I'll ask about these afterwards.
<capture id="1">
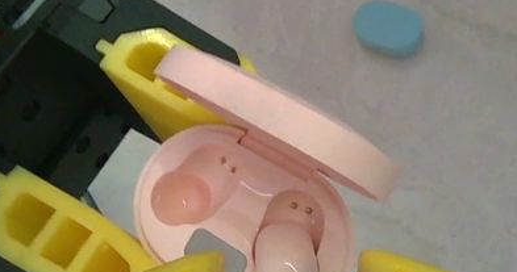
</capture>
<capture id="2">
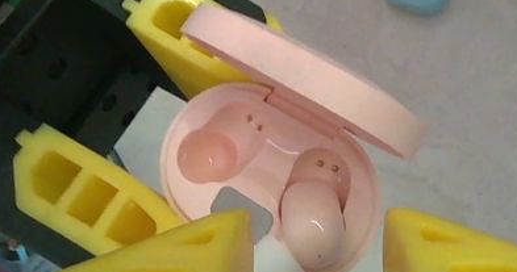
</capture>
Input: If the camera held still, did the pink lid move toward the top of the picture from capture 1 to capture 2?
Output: Yes.
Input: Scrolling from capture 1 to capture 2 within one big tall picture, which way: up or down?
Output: Down.
